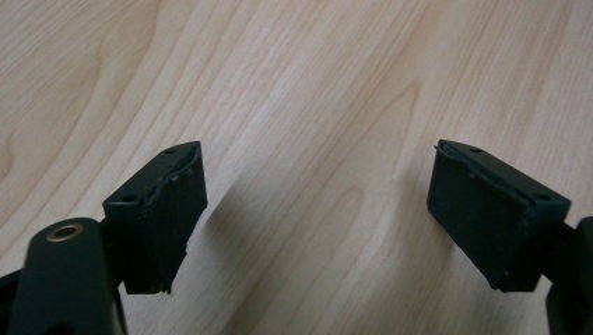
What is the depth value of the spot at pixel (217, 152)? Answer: Approximately 115 mm.
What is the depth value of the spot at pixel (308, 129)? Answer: Approximately 116 mm.
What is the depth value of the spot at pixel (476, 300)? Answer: Approximately 92 mm.
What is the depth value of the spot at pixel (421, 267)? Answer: Approximately 96 mm.
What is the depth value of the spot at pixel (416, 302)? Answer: Approximately 93 mm.
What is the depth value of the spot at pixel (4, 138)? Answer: Approximately 125 mm.
